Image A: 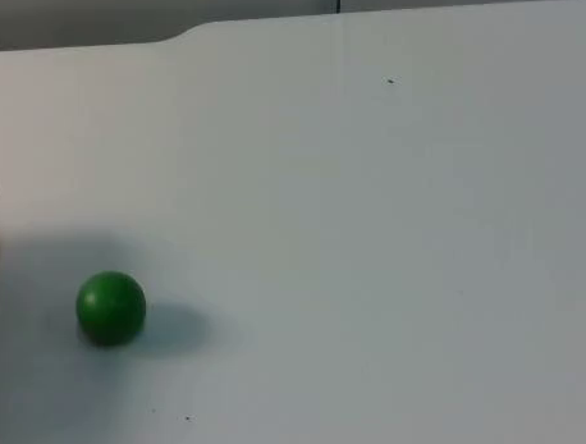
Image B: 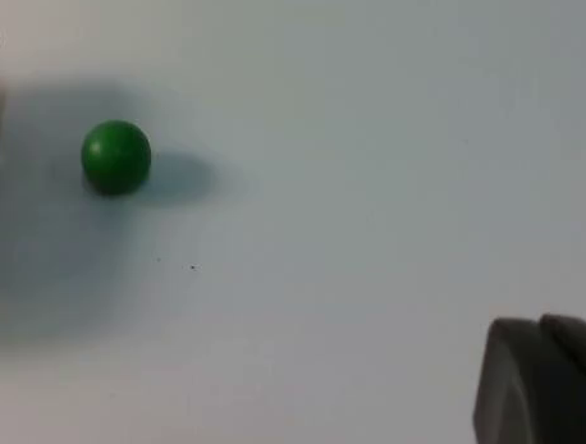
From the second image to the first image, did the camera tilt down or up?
Up.
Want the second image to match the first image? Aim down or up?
Up.
